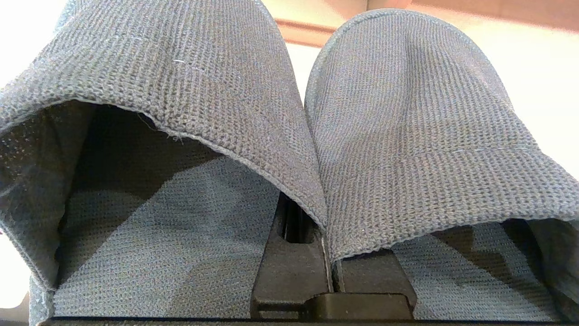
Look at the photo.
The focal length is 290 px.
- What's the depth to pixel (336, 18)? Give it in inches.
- approximately 23.5 in
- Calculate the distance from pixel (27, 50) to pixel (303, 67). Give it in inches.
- approximately 21.2 in
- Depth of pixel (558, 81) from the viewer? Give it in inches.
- approximately 25.4 in
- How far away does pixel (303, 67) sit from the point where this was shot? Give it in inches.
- approximately 22.6 in
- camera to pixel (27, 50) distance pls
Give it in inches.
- approximately 22.3 in
